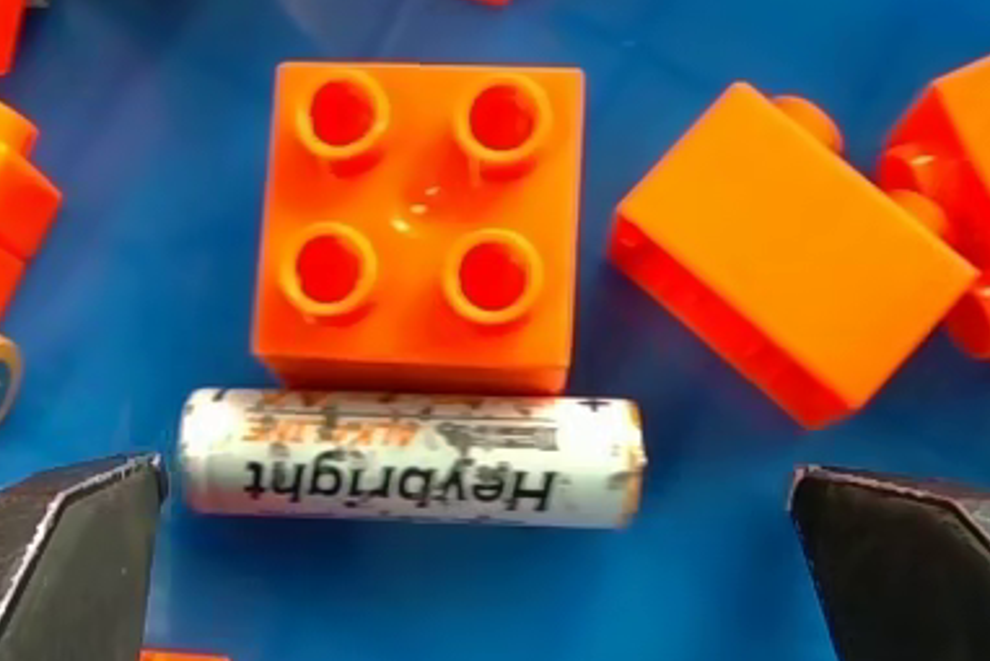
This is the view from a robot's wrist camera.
Next: overall length of the battery at [260, 452]. Use centimetres.
4.7

Jaw opening for the battery at [260, 452], in centimetres?
1.2

